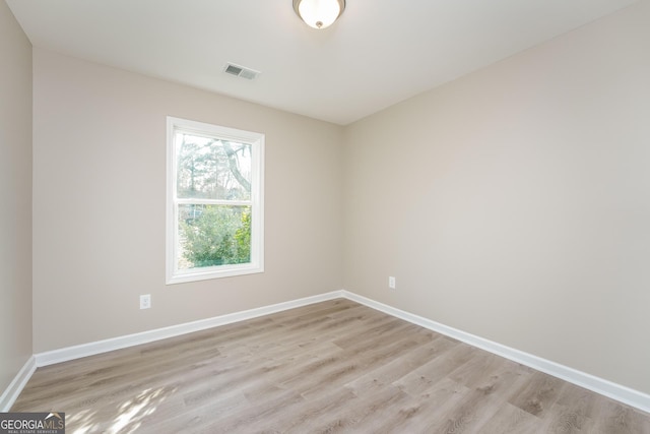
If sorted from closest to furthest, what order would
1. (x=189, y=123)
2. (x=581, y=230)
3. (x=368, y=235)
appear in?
(x=581, y=230)
(x=189, y=123)
(x=368, y=235)

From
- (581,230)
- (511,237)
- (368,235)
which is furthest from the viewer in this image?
(368,235)

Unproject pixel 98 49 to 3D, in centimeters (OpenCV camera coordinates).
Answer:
(-183, -135, 218)

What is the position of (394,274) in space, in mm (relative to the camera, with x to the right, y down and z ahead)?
(852, 709, 3307)

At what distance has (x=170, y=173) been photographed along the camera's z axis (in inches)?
106

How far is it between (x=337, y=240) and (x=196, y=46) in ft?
9.21

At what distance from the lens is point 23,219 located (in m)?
1.96

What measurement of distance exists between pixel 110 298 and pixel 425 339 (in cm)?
295

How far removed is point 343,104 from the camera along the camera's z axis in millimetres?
3268

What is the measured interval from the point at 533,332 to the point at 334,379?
1641 millimetres

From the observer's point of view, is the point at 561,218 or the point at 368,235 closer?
the point at 561,218

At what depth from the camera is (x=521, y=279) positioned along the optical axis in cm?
225

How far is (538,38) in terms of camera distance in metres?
2.06

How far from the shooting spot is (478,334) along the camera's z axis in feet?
8.25

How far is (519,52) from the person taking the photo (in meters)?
2.24

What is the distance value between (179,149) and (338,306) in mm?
2671

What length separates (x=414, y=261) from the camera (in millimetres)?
3080

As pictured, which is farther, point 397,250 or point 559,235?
point 397,250

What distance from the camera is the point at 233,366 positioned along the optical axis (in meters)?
2.19

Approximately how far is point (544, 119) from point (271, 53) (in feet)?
7.39

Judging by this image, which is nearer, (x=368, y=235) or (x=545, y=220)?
(x=545, y=220)

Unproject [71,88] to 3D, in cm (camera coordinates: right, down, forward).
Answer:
(-212, -107, 226)

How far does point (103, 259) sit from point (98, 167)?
0.81 metres
